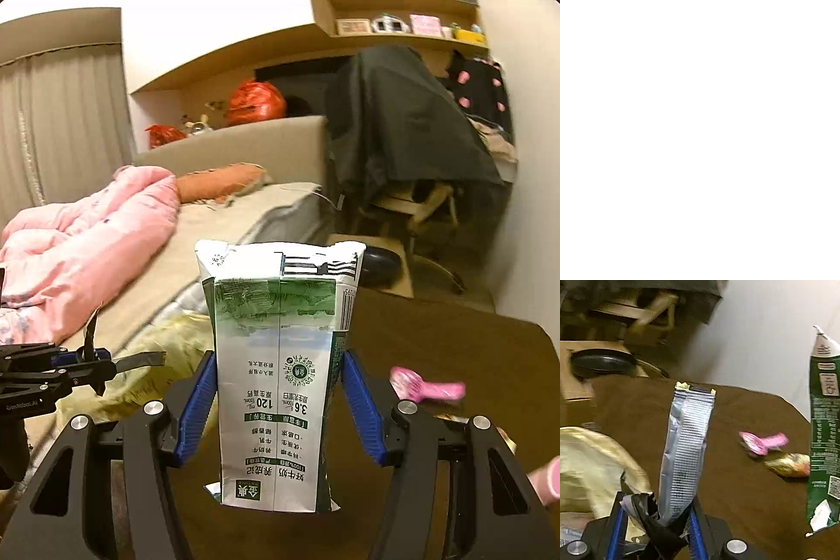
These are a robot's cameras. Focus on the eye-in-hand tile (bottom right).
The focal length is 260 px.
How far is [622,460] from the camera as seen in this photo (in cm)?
28.2

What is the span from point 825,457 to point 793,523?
0.620ft

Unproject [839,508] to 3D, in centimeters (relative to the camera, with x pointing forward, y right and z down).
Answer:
(17.7, 11.7, 6.7)

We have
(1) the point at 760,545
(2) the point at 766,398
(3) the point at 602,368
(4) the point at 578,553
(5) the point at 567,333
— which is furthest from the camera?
(5) the point at 567,333

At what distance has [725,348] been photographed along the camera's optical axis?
4.473 ft

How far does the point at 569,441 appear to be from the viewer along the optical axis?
0.283 m

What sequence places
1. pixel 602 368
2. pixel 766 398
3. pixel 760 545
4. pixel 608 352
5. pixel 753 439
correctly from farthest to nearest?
pixel 608 352 → pixel 602 368 → pixel 766 398 → pixel 753 439 → pixel 760 545

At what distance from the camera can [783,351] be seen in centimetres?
100.6

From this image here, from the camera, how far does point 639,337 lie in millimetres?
1265

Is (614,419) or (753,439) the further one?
(753,439)

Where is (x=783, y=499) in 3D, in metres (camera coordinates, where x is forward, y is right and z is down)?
(0.362, 0.130, 0.117)

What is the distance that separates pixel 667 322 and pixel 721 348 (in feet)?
1.219

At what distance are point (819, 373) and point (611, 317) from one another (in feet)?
3.516

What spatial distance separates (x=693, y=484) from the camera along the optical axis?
10.5cm

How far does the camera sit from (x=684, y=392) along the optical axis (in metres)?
0.108

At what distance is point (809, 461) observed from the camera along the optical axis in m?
0.424

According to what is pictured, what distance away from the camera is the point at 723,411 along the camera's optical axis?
0.504 meters

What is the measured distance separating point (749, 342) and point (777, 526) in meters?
1.027

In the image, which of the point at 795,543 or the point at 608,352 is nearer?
the point at 795,543

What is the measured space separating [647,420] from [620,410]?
0.045 metres

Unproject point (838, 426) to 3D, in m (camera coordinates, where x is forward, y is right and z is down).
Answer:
(0.176, 0.107, 0.003)

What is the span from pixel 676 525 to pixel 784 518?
27.9 centimetres
